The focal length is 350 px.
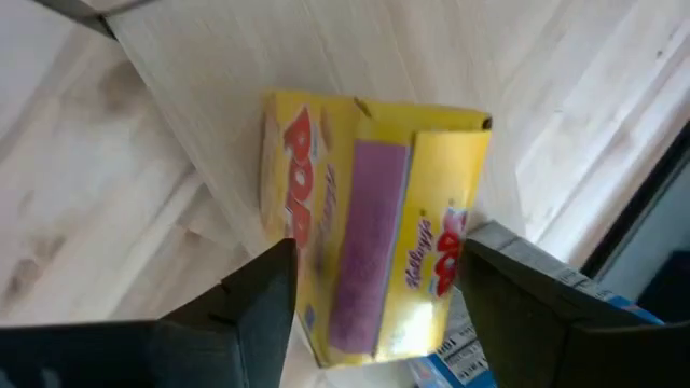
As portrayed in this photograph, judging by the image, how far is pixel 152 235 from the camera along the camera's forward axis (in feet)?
0.73

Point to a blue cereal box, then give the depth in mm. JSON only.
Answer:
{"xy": [466, 352], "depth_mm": 173}

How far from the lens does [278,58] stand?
0.595 ft

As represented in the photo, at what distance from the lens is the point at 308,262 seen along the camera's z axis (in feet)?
0.35

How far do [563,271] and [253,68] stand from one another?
0.20 meters

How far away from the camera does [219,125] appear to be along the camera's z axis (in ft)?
0.58

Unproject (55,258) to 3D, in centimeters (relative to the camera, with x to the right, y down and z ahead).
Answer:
(-16.9, 3.6, 20.4)

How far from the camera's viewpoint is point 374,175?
80 mm

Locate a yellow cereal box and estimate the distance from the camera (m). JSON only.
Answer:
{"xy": [371, 220], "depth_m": 0.083}

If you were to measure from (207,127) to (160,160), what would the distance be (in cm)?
5.8

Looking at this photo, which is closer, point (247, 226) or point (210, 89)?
point (210, 89)

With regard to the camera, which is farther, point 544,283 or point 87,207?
point 87,207

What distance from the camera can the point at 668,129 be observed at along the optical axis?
41.3 centimetres

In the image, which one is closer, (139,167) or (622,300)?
(622,300)

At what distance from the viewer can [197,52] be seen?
0.16 m

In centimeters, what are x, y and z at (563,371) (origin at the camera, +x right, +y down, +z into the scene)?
(3.8, 3.1, 6.1)

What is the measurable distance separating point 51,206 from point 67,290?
53 millimetres

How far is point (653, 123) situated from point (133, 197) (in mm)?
519

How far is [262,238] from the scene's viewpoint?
20.3cm
